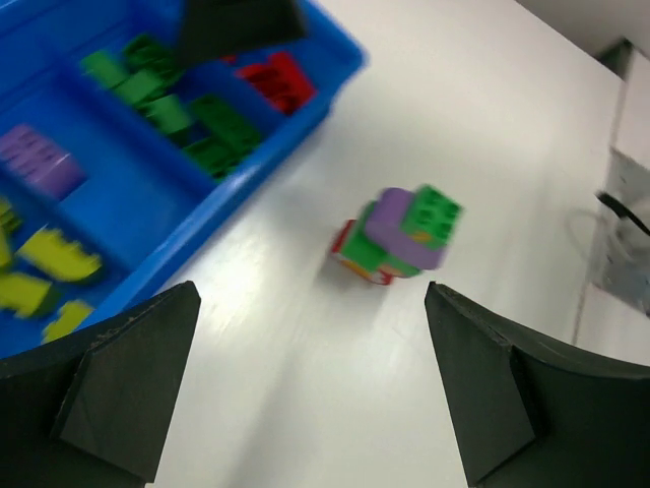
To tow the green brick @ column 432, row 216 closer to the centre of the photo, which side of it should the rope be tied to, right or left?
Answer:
left
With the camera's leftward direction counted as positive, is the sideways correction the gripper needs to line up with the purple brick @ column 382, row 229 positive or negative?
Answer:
negative
